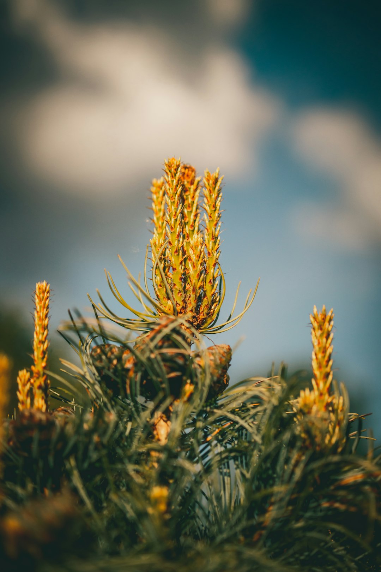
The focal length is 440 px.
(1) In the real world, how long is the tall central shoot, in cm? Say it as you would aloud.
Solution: ten centimetres
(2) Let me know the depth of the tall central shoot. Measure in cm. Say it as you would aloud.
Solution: twenty-six centimetres
